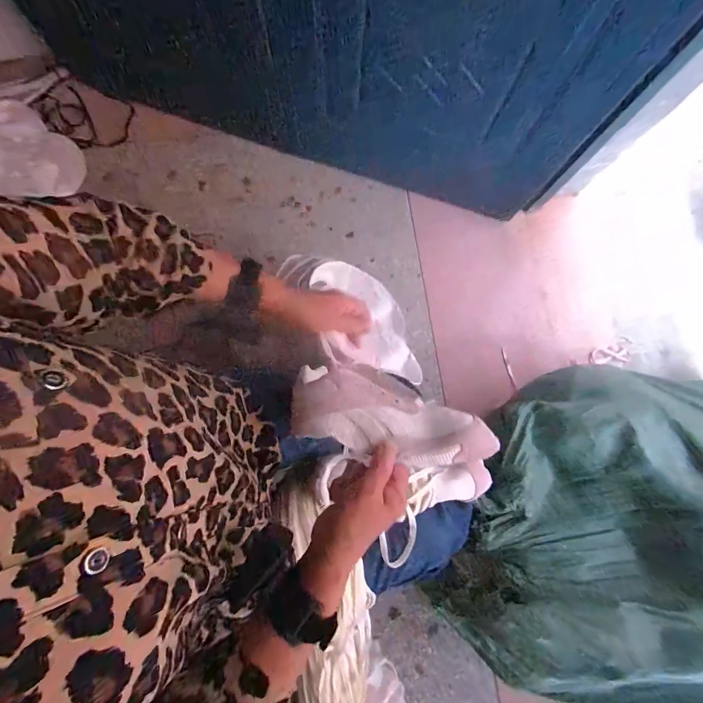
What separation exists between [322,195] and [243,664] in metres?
1.03

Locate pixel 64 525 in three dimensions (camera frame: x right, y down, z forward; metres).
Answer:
(-0.144, 0.087, 0.184)

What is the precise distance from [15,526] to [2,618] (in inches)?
1.41

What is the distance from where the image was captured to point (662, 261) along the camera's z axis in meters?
1.27

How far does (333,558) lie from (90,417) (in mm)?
215

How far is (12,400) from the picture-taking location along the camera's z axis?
178mm

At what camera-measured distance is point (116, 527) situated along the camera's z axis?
204mm

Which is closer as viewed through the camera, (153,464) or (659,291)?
(153,464)

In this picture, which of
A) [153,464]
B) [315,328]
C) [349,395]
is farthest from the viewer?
[315,328]

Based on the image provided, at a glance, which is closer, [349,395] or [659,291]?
[349,395]

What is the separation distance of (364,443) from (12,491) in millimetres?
256

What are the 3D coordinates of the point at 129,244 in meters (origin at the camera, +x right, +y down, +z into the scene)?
(-0.204, -0.099, 0.337)

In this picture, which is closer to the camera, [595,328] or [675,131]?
[595,328]

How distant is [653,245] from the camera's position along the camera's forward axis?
4.096ft

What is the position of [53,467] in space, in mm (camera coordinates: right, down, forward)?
(-150, 58, 184)

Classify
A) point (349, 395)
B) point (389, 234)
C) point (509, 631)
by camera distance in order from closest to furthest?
point (349, 395) < point (509, 631) < point (389, 234)

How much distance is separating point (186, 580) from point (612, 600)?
82.4 centimetres

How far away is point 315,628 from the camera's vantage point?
0.965ft

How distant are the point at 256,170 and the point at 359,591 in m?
1.06

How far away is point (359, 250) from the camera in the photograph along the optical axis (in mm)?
1010

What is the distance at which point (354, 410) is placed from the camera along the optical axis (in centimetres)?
36.8

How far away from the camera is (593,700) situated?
709 millimetres

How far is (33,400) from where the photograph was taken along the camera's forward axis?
186mm
